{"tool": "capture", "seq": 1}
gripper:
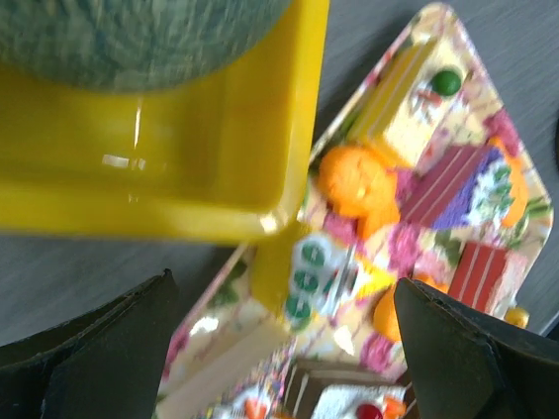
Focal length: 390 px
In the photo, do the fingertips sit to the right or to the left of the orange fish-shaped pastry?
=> left
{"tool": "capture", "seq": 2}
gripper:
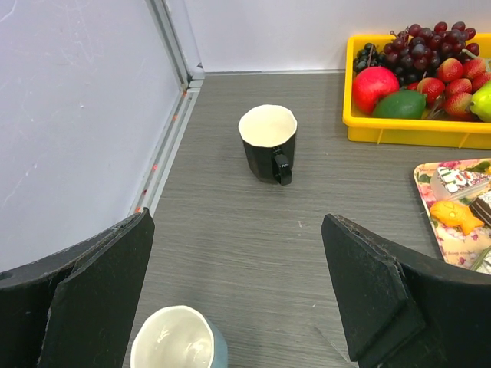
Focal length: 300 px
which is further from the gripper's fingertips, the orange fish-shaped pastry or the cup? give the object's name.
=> orange fish-shaped pastry
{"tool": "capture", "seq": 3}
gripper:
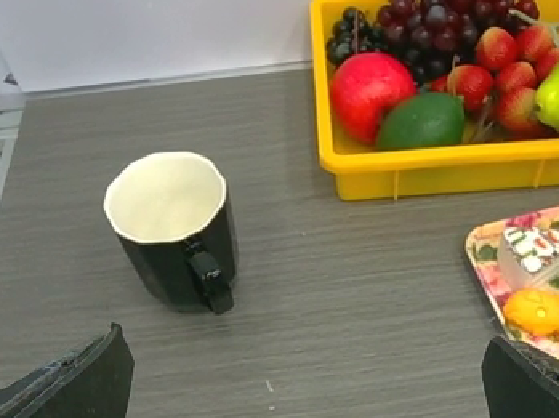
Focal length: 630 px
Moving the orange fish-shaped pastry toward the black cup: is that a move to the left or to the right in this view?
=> left
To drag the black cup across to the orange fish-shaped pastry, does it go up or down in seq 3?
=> down
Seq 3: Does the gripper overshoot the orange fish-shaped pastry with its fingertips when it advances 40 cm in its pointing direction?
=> yes
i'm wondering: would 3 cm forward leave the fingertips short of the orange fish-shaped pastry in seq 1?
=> yes
